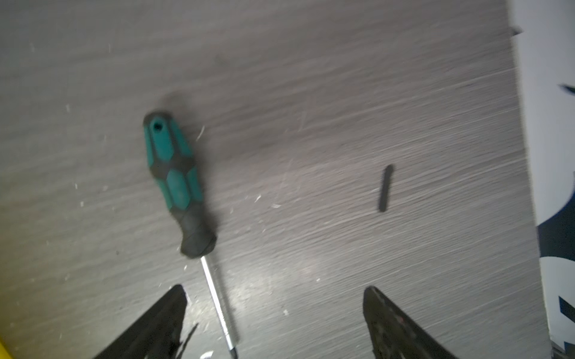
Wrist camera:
**Where in the image do you see a small black stick, and how far from the camera (in cm)? If it isn't there, say "NOT_FOUND".**
[386, 187], 19.4 cm

